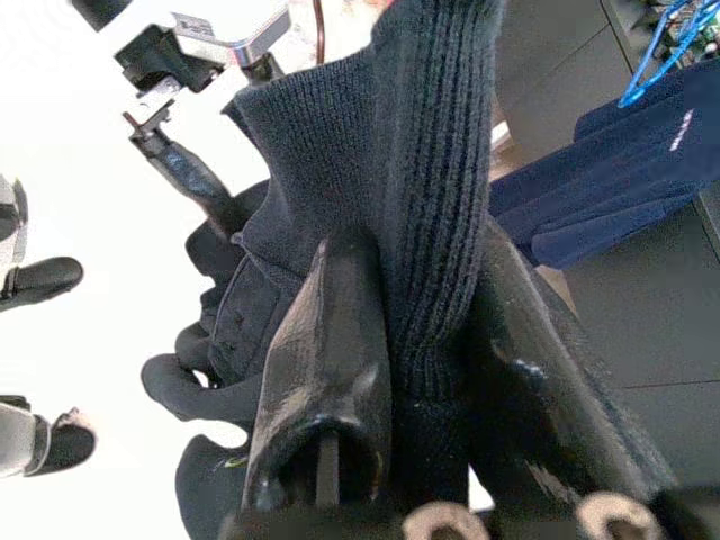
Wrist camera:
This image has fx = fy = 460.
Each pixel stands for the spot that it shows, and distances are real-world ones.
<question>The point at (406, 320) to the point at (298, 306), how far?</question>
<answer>0.6 inches</answer>
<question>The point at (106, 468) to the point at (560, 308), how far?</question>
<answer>34.5 inches</answer>
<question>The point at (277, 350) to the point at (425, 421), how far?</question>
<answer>0.9 inches</answer>
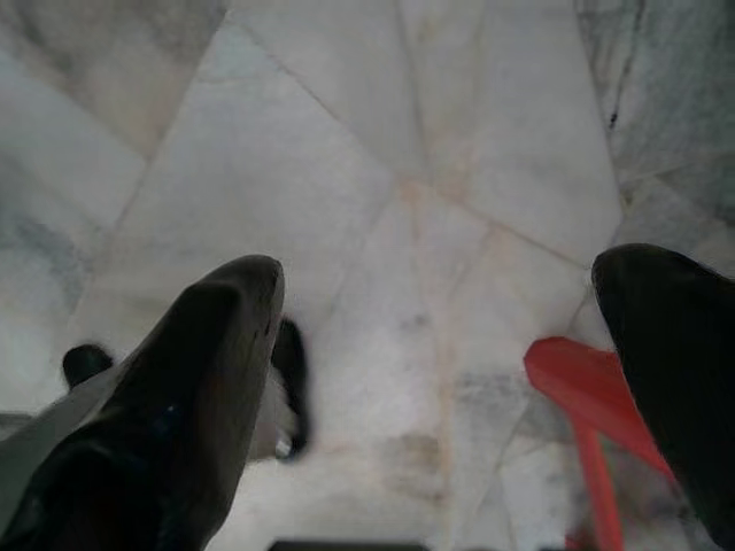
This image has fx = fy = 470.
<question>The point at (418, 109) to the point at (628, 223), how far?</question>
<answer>13.8 inches</answer>
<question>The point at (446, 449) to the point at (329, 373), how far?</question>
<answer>8.1 inches</answer>
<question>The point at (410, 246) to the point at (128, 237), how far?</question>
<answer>15.8 inches</answer>
